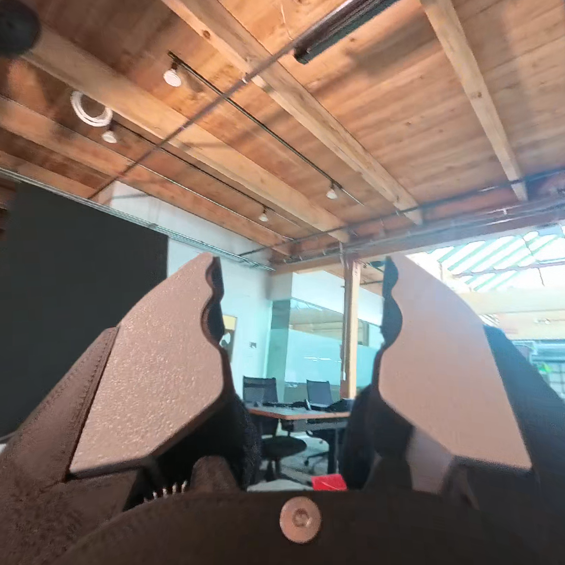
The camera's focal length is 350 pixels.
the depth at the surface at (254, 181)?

4.21 m

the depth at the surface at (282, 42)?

2.66 m

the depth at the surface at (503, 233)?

4.09 m

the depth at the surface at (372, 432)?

0.08 m

